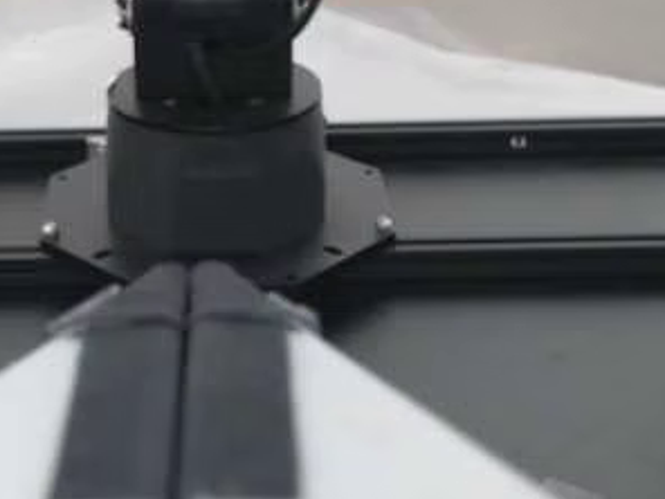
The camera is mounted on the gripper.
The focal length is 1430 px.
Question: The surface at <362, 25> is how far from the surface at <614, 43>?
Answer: 0.184 meters

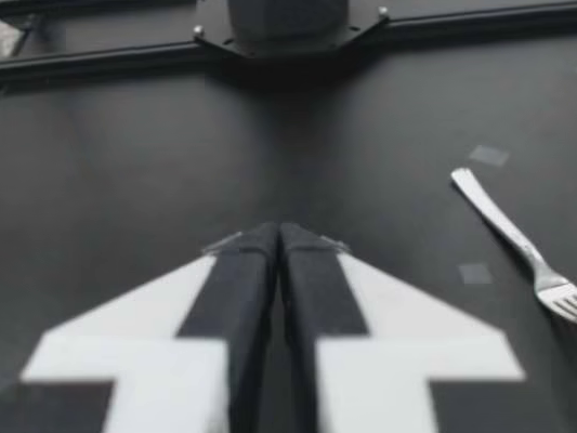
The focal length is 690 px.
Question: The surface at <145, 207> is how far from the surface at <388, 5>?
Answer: 0.415 meters

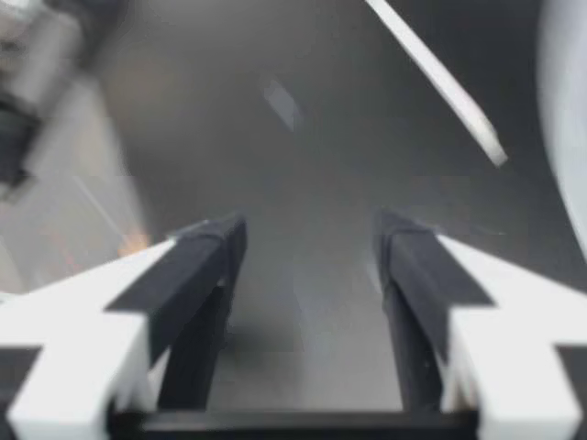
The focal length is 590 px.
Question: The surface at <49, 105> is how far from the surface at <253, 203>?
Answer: 0.477 meters

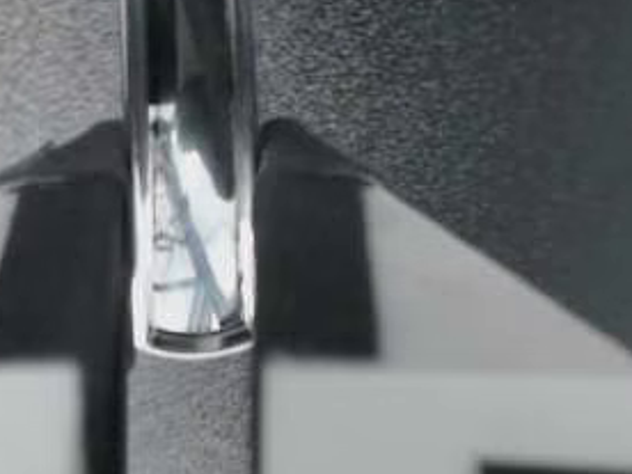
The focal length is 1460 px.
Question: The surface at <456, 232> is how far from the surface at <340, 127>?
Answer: 0.022 meters

